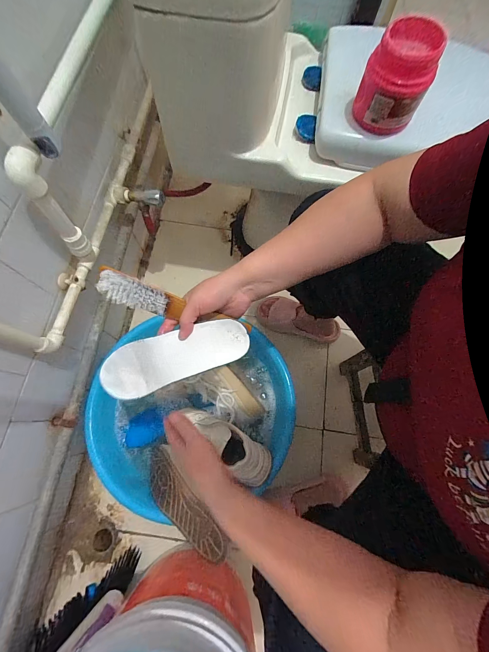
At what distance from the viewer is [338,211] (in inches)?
12.92

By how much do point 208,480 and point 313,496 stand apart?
1.465 ft

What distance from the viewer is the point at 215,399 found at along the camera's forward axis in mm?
694

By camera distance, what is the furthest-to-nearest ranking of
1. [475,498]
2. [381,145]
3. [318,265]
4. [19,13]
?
[19,13]
[381,145]
[318,265]
[475,498]

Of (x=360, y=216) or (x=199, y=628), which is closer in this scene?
(x=360, y=216)

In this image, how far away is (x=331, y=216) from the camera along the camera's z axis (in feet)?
1.086

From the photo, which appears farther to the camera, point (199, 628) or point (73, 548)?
point (73, 548)

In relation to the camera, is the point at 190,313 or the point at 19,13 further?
the point at 19,13

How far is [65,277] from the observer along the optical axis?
0.544 m

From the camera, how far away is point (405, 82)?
1.330ft

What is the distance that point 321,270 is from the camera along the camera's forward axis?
0.367 metres

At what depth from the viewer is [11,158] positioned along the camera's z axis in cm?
36.4

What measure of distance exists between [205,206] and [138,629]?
989 millimetres

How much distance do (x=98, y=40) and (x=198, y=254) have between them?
53.0 cm

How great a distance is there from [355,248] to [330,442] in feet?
1.892

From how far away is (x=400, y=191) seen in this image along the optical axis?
306 mm

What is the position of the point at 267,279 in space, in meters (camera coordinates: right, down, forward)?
(0.030, -0.061, 0.363)

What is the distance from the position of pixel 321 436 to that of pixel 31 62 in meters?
1.464

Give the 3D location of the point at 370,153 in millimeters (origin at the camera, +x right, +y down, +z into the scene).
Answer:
(227, -312, 500)

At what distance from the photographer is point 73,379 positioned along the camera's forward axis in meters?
0.604

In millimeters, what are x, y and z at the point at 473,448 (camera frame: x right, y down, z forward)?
(176, 94, 213)

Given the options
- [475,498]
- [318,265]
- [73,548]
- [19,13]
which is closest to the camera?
[475,498]

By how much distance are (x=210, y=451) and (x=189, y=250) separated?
739 mm
